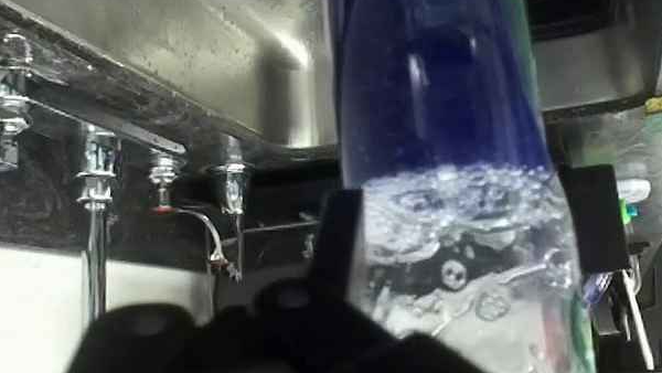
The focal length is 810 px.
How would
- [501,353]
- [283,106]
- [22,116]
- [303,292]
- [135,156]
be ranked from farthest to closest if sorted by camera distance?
[283,106] → [135,156] → [22,116] → [501,353] → [303,292]

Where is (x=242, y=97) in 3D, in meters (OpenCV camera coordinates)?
(-0.085, -0.087, 0.804)

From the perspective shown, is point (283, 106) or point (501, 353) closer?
point (501, 353)

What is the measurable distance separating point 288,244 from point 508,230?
0.712 meters

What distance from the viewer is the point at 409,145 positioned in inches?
7.48

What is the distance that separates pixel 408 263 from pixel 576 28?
2.321ft

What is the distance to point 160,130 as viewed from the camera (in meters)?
0.737

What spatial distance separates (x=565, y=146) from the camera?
917 mm

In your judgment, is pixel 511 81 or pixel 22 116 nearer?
pixel 511 81

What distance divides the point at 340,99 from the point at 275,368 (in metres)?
0.100

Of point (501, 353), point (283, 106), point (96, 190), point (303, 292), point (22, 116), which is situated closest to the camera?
point (303, 292)

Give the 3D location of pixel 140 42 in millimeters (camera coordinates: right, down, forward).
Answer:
(-145, -112, 643)

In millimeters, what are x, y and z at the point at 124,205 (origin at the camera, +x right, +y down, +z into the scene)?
(-179, 15, 749)

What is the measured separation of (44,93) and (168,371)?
536 millimetres

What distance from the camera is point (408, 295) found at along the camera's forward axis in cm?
18.8

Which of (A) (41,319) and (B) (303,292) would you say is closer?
(B) (303,292)

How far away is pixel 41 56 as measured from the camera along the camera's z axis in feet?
1.834

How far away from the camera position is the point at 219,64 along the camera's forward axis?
764 millimetres

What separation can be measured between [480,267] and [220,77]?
23.97 inches

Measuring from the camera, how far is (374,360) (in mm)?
97

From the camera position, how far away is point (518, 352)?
184 millimetres

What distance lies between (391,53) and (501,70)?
0.027 m

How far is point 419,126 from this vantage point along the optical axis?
0.189 meters
